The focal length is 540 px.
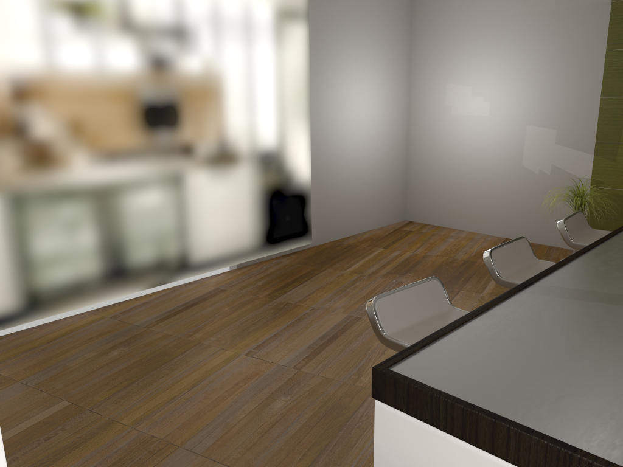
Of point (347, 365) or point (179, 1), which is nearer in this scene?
point (347, 365)

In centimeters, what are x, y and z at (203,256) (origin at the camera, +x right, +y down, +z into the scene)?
(-94, 20, 471)

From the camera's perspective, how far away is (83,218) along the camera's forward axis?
3.90 meters

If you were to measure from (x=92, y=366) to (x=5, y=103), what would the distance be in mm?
1751

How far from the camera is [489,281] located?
15.0 feet

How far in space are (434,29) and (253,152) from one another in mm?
2744

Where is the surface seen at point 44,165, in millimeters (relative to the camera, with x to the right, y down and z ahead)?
(-1810, -463, 3652)

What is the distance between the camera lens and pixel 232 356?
3.33 m

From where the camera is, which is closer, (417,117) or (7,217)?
(7,217)

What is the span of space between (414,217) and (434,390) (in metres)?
6.10

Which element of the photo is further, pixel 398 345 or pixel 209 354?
pixel 209 354

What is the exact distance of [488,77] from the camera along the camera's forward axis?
5752 mm

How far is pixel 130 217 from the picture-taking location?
13.7 feet

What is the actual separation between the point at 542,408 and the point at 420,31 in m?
6.13

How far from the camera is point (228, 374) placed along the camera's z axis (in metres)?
3.10

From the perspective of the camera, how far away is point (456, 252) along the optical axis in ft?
17.9

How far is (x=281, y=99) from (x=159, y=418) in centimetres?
325

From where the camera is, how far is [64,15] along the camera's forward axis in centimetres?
359

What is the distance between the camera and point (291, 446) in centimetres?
246

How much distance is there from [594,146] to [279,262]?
3.20 metres

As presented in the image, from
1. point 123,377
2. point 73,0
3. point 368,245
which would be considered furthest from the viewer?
point 368,245

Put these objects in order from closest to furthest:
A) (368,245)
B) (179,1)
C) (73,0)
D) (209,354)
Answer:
1. (209,354)
2. (73,0)
3. (179,1)
4. (368,245)

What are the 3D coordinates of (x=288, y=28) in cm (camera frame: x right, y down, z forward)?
(-22, -188, 496)
